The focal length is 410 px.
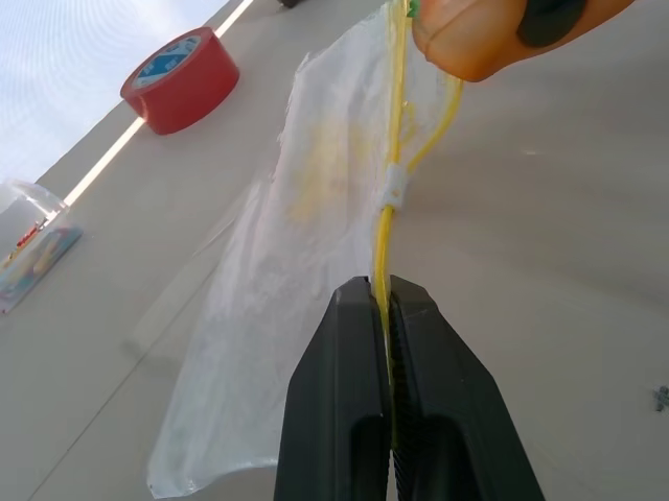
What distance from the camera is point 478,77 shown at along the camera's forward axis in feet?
0.40

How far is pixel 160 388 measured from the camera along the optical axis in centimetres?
19.6

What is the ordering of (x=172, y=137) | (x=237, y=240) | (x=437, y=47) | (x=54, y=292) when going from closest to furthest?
(x=437, y=47) < (x=237, y=240) < (x=54, y=292) < (x=172, y=137)

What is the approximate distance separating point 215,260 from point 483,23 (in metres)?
0.18

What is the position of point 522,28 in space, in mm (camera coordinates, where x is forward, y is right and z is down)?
(109, 51, -61)

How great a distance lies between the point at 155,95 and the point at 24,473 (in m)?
0.30

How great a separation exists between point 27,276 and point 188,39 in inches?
10.51

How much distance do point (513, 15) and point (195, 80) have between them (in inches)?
12.86

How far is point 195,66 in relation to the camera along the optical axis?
0.36 meters

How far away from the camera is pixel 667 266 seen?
131 millimetres

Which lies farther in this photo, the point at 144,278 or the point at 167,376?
the point at 144,278

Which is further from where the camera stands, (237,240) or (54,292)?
(54,292)

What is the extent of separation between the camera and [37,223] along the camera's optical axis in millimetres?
378

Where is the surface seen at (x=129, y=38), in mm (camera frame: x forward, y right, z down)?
(690, -347, -366)

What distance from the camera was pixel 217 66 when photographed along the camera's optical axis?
0.38 metres

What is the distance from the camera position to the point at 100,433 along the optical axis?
0.20 meters

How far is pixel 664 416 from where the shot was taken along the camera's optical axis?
11.0cm

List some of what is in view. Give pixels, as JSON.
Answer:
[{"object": "bag", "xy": [304, 239]}]
